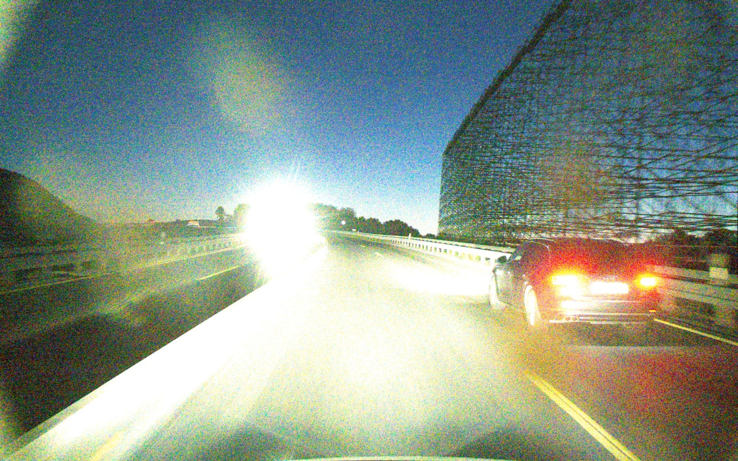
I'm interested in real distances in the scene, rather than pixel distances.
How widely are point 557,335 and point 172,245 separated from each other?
2357 cm

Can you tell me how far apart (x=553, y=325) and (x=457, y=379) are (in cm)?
293

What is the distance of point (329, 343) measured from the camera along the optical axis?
8.40 metres

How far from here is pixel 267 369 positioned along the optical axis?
6742mm

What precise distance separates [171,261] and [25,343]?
20.3 meters

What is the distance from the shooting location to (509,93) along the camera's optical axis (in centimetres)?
5411

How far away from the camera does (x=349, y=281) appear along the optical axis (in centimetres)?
1811

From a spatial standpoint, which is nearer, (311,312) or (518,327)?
(518,327)

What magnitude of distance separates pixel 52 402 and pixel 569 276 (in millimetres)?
6120

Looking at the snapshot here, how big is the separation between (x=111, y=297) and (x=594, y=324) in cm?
1013

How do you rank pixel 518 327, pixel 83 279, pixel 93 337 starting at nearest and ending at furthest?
pixel 93 337, pixel 518 327, pixel 83 279

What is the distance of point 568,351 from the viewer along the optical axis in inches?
317

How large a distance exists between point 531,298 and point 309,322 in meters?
3.60

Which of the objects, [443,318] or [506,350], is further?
[443,318]

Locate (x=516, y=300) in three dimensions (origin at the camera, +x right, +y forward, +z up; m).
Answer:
(2.49, 10.90, -1.23)

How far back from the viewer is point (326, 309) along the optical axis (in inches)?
468

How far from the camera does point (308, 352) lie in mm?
7664

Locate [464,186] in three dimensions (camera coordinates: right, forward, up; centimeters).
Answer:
(1140, 7928, 486)

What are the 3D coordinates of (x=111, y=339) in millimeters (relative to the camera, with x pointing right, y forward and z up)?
(-3619, 8525, -1475)

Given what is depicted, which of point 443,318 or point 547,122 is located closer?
point 443,318

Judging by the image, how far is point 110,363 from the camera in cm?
709

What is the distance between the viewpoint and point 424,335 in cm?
907

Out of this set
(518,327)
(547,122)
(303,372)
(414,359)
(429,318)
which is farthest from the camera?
(547,122)
